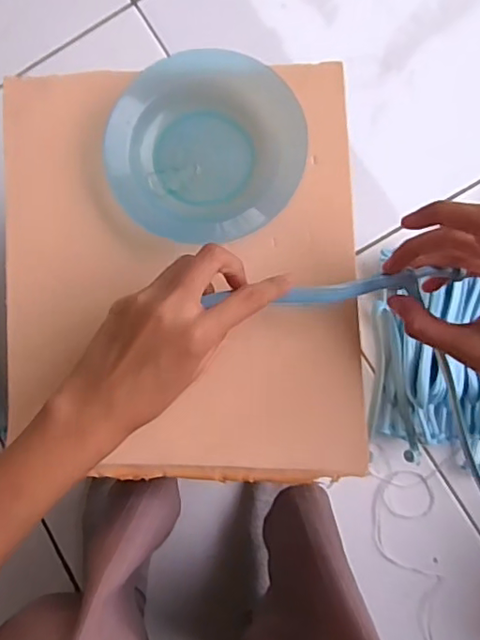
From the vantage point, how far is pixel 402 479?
610 mm

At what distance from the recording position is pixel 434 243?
33.9cm

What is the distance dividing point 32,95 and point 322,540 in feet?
1.210

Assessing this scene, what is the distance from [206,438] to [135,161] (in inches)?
7.70

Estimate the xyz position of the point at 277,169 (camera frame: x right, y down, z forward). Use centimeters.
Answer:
(2.0, -10.1, 37.3)

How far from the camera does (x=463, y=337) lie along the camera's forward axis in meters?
0.325

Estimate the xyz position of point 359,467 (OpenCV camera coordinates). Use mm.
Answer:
(69, 91, 364)

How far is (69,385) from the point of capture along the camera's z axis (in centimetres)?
30.1

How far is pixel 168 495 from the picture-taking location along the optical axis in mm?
406

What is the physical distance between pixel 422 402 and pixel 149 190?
0.358 metres

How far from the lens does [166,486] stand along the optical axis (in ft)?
1.330

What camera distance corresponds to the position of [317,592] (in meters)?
0.354

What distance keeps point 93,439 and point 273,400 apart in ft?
0.439

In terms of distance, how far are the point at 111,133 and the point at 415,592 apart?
53.2cm

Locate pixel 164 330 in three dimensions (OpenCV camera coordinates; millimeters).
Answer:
(-44, 5, 291)

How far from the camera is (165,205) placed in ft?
1.219

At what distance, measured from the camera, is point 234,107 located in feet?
1.238

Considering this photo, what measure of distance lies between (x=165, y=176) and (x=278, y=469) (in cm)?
21.0
